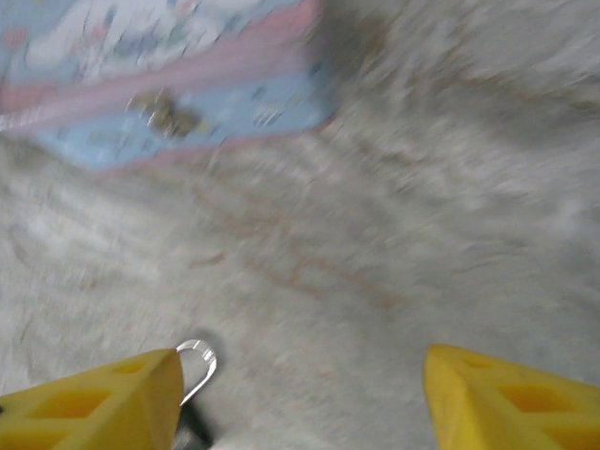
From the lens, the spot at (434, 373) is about 8.8 centimetres away.
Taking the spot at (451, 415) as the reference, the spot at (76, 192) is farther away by 17.2 centimetres.
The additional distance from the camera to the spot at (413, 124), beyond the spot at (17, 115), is 3.5 centimetres.
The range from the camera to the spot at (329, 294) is 20.0 centimetres.
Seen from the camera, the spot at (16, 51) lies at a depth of 18.9 centimetres.
